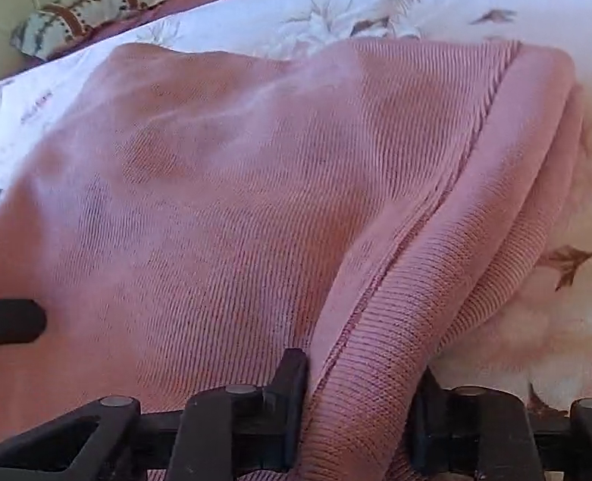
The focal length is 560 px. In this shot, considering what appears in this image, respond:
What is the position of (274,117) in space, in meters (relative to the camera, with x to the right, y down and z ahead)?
(-0.008, -0.045, 0.202)

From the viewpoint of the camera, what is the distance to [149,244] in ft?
0.616

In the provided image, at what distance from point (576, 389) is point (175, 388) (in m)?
0.110

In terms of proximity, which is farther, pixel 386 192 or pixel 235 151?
pixel 235 151

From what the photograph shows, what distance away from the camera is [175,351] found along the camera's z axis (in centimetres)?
16.1

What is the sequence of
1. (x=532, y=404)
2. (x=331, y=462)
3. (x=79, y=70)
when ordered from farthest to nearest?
(x=79, y=70)
(x=532, y=404)
(x=331, y=462)

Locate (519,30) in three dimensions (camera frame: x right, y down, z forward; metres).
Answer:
(0.103, -0.099, 0.237)

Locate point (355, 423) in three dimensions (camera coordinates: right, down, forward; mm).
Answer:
(11, 35, 104)

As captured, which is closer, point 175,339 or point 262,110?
point 175,339

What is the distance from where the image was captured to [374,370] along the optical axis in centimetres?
10.9

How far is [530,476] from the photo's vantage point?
0.065 metres

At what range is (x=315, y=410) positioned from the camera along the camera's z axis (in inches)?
4.24

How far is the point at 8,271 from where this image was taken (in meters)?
0.201

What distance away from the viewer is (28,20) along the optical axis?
1379 mm

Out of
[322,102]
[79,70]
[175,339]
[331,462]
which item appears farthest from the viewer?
[79,70]

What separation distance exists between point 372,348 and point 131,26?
55.50 inches

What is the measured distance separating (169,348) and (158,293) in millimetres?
20

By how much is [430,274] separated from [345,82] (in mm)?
98

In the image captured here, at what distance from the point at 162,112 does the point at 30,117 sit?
11.02 inches

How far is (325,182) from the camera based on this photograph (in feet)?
0.563

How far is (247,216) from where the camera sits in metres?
0.175

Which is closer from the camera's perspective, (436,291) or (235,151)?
(436,291)

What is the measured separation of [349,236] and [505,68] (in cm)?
7.2
